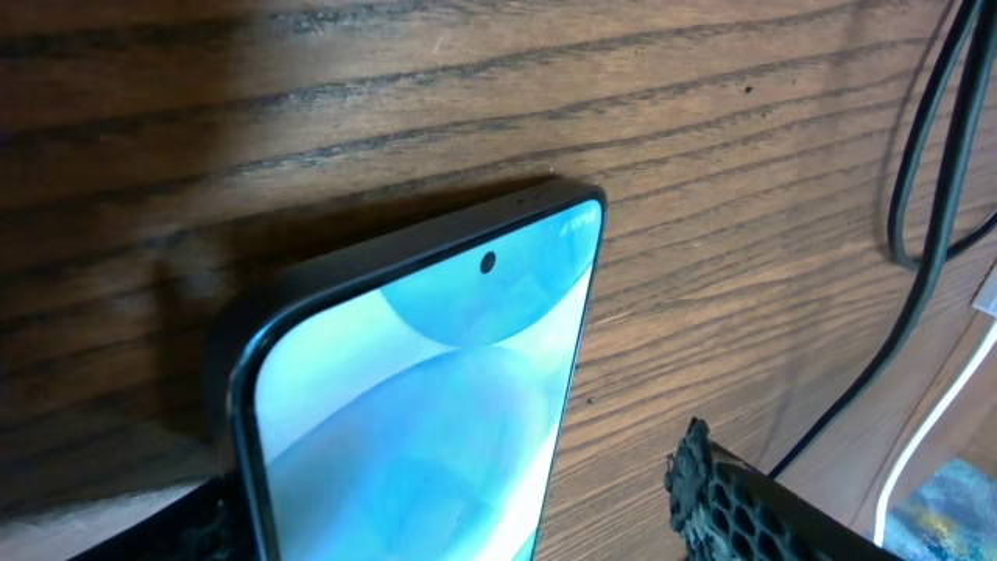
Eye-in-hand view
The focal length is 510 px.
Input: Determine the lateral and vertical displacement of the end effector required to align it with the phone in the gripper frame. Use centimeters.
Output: left by 1 centimetre; up by 3 centimetres
